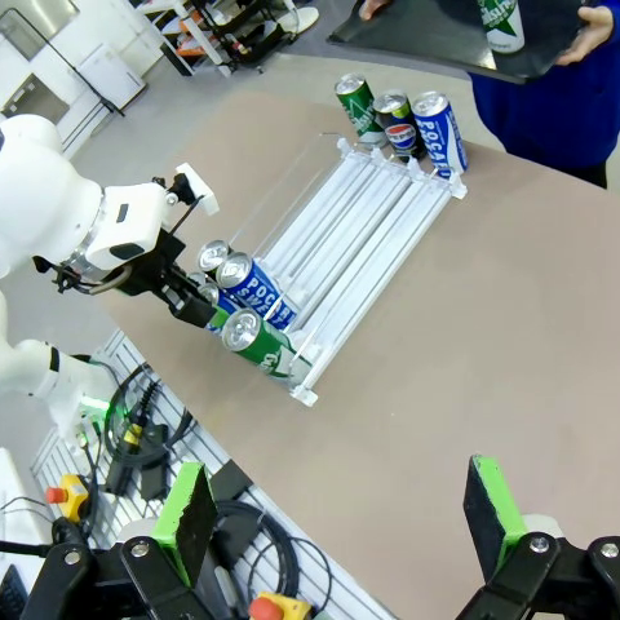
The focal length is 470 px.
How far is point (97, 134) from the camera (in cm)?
353.7
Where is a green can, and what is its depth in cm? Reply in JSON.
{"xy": [249, 336], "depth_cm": 51.0}
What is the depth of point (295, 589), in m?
0.644
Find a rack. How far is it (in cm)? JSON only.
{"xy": [332, 248], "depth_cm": 69.4}
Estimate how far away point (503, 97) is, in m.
0.714
